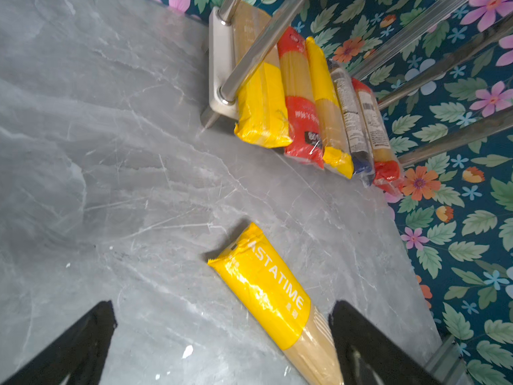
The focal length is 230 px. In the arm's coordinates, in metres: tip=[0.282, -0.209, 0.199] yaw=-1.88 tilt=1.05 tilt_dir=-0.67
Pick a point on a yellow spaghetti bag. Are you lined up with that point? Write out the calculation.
Yellow spaghetti bag: at (250, 266)
Spot straight below the gripper: (135, 311)
Gap right in the picture ~ 0.130 m
Gap up in the picture ~ 0.048 m
Picture right, in the arm's axes = (cos(yaw), sin(yaw)) = (cos(-1.88), sin(-1.88)) = (-0.304, -0.953)
Picture up, in the arm's axes = (-sin(yaw), cos(yaw)) = (0.953, -0.304)
Move = gap right * picture right + gap up * picture up = 0.130 * (-0.304, -0.953) + 0.048 * (0.953, -0.304) = (0.006, -0.138) m
Target = tip + move = (0.282, -0.209) + (0.006, -0.138) = (0.288, -0.347) m
Length of the move = sqrt(0.006**2 + (-0.138)**2) = 0.138 m
Lined up (within 0.02 m)? 0.138 >= 0.02, so no
